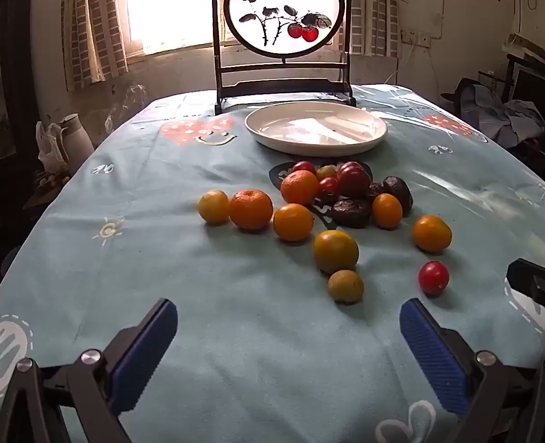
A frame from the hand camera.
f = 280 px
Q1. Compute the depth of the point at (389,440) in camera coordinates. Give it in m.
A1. 0.114 m

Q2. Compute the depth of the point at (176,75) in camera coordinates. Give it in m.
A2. 1.138 m

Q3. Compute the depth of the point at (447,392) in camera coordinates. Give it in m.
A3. 0.060 m

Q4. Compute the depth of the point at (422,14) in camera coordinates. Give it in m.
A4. 0.978 m

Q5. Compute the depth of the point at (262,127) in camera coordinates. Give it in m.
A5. 0.505 m

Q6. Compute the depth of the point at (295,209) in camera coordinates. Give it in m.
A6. 0.264 m

